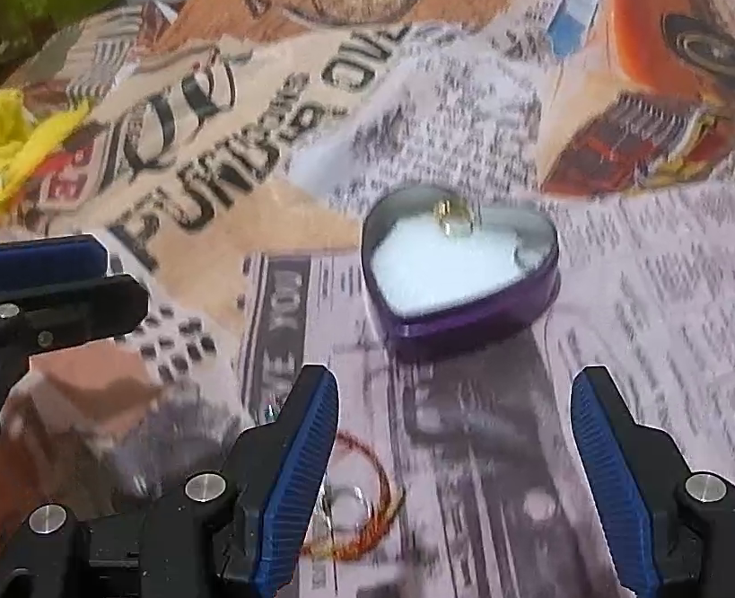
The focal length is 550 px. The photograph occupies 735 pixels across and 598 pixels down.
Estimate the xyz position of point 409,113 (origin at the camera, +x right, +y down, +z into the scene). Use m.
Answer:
(0.027, -0.125, 0.360)

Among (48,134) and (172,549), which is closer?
(172,549)

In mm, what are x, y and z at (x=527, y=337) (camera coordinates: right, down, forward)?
(76, 19, 260)

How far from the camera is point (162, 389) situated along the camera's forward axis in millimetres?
232

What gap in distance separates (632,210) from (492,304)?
12.7cm

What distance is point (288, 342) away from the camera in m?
0.273

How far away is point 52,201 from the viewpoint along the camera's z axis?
15.48 inches

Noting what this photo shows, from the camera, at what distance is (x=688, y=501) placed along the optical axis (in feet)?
0.224

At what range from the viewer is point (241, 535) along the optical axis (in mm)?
71

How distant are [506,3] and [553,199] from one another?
43.7 cm

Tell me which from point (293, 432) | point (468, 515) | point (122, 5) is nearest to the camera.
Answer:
point (293, 432)

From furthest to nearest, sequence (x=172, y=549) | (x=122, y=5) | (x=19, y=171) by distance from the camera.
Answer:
(x=122, y=5) → (x=19, y=171) → (x=172, y=549)

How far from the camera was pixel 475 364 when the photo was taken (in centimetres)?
25.2

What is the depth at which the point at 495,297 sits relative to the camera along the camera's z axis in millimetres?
242

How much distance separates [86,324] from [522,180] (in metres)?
0.273

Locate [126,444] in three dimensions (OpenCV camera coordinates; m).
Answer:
(-0.100, 0.060, 0.208)

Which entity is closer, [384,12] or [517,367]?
[517,367]

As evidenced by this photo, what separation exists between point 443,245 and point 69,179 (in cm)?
31.4

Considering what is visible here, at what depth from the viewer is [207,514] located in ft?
0.239

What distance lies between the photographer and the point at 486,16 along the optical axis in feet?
1.807

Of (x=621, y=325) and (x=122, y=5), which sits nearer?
(x=621, y=325)

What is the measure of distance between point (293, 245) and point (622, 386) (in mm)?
195

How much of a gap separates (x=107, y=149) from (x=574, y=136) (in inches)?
14.03
